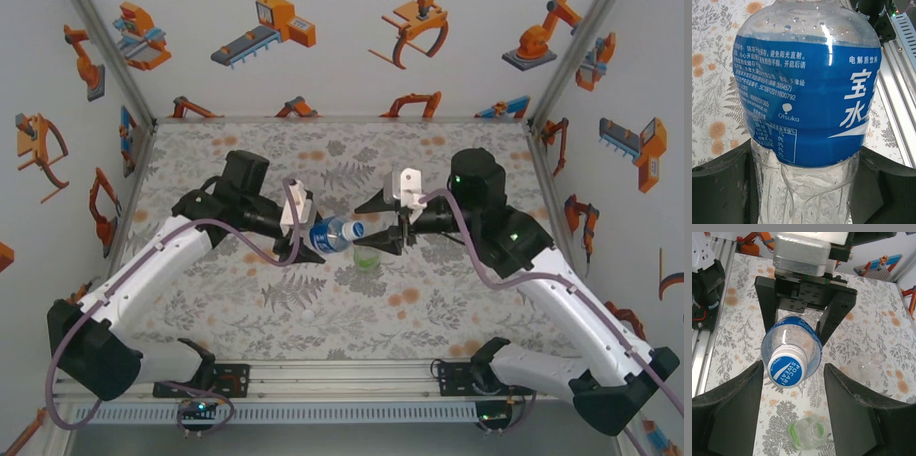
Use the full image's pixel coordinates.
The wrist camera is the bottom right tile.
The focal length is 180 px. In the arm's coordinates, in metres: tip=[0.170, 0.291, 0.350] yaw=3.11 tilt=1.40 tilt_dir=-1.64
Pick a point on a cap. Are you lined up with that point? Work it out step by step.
Cap: pixel (786, 367)
Going straight down, the gripper lands at: (794, 366)
Error right in the image ≈ -0.008 m
Error up in the image ≈ -0.004 m
Image right, in the arm's axes = (cos(yaw), sin(yaw)) = (cos(3.11), sin(3.11)) = (-1.000, 0.032)
Image up, in the arm's axes = (-sin(yaw), cos(yaw)) = (-0.032, -1.000)
Move = error right × image right + error up × image up = -0.008 × (-1.000, 0.032) + (-0.004) × (-0.032, -1.000) = (0.008, 0.004) m
New position = tip + move = (0.170, 0.291) + (0.008, 0.004) = (0.178, 0.295) m
Distance to move = √(0.008² + 0.004²) = 0.009 m
Lined up (within 0.02 m)? 0.009 < 0.02, so yes
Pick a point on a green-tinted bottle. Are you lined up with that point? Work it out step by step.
Green-tinted bottle: pixel (806, 433)
Going straight down, the gripper lands at: (794, 366)
Error right in the image ≈ 0.075 m
Error up in the image ≈ -0.033 m
Image right, in the arm's axes = (cos(yaw), sin(yaw)) = (cos(3.11), sin(3.11)) = (-1.000, 0.032)
Image up, in the arm's axes = (-sin(yaw), cos(yaw)) = (-0.032, -1.000)
Move = error right × image right + error up × image up = 0.075 × (-1.000, 0.032) + (-0.033) × (-0.032, -1.000) = (-0.074, 0.035) m
New position = tip + move = (0.170, 0.291) + (-0.074, 0.035) = (0.096, 0.326) m
Distance to move = √((-0.074)² + 0.035²) = 0.082 m
Lined up (within 0.02 m)? 0.082 ≥ 0.02, so no
